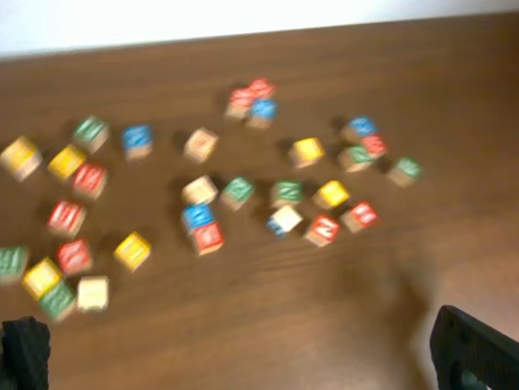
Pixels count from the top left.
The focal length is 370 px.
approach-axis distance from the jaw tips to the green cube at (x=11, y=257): 0.292 m
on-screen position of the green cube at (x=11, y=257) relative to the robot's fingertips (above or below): above
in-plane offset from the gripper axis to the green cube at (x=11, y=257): 0.256 m to the left / 0.174 m down
